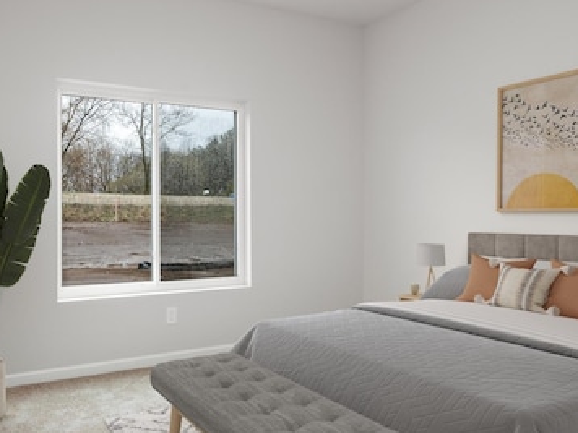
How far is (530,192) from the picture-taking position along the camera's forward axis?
3.67m

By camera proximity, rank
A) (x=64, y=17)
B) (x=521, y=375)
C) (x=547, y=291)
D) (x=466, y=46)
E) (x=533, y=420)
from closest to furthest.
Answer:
1. (x=533, y=420)
2. (x=521, y=375)
3. (x=547, y=291)
4. (x=64, y=17)
5. (x=466, y=46)

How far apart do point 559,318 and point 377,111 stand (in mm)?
2541

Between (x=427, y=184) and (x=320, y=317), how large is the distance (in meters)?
1.93

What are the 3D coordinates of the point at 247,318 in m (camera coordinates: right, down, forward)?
(-0.33, 0.80, 4.28)

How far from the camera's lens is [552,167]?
3560 mm

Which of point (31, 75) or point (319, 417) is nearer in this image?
point (319, 417)

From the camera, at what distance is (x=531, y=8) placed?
3679mm

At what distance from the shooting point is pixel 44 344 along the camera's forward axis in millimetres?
3373

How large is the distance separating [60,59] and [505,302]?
3014 mm

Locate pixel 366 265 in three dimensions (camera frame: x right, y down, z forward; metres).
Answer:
(0.65, 0.42, 4.89)

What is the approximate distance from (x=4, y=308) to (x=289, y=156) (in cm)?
242

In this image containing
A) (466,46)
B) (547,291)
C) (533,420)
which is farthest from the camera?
(466,46)

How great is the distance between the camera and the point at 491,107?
3.92 meters

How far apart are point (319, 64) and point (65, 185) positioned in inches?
90.9

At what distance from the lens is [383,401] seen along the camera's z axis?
6.53 feet

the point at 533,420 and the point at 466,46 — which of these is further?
the point at 466,46

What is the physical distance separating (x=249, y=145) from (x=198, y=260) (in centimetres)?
98

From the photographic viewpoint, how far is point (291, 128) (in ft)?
14.7

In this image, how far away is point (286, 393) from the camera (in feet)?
6.43

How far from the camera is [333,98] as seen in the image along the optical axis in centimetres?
473

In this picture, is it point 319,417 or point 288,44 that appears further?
point 288,44

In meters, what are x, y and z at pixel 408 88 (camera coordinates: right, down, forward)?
(0.93, -1.02, 4.51)
